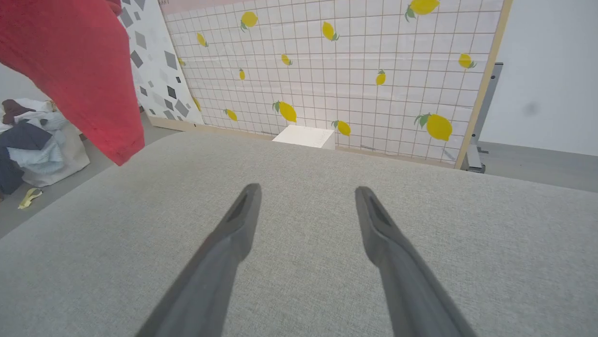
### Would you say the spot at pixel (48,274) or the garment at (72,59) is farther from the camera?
The spot at pixel (48,274)

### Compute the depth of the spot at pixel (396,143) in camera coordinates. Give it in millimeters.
901 millimeters

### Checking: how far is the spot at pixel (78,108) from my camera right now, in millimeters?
254 millimeters

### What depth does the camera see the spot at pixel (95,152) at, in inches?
59.2 inches

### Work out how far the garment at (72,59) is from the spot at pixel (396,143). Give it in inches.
35.4 inches

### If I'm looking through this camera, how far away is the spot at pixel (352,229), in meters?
0.290 meters

